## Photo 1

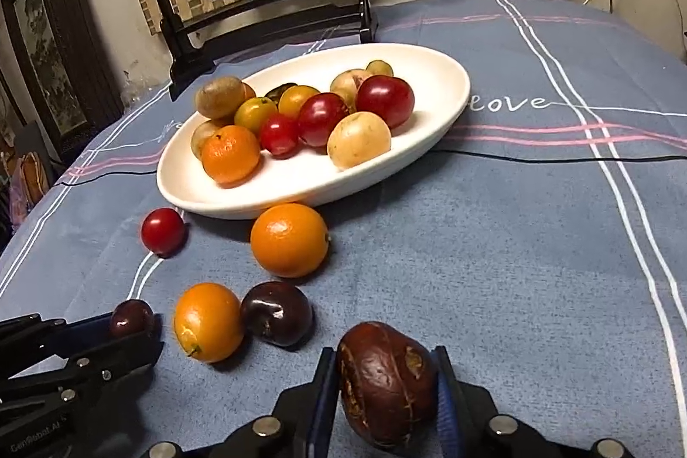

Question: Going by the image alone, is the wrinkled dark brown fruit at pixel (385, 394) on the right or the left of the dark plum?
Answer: Right.

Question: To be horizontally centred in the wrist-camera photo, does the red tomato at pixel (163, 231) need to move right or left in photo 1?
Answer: Right.

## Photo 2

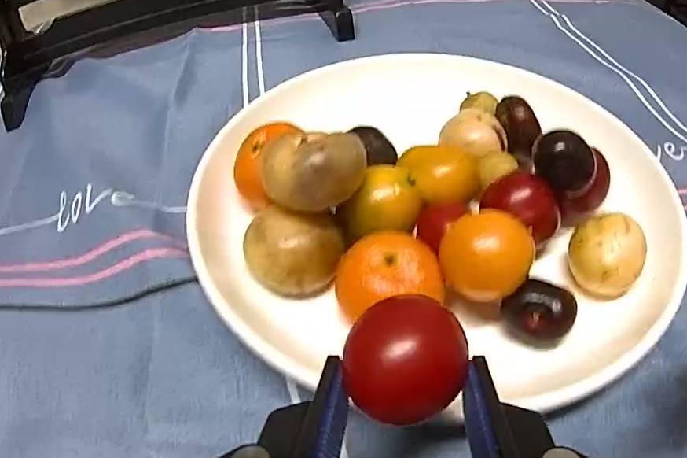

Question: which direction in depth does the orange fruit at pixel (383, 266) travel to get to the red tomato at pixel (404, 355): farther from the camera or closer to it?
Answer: Closer.

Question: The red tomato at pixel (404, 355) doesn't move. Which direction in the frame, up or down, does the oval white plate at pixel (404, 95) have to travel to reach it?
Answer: Down.

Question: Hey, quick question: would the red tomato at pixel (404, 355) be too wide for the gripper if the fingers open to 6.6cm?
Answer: No.

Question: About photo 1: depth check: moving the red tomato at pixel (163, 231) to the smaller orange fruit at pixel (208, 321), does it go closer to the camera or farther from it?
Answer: Closer.

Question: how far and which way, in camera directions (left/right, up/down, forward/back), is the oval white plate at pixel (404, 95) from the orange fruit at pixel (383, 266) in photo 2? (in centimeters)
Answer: Right by 0.9cm; up by 10.8cm; forward by 12.8cm.

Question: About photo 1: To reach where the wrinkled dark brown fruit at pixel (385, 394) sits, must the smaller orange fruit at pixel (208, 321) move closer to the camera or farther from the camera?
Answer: Closer.

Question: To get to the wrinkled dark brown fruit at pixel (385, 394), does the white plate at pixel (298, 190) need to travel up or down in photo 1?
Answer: Down.

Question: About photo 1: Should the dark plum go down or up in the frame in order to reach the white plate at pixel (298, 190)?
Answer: Up.

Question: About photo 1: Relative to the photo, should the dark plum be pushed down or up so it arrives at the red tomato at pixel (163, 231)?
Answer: Up.

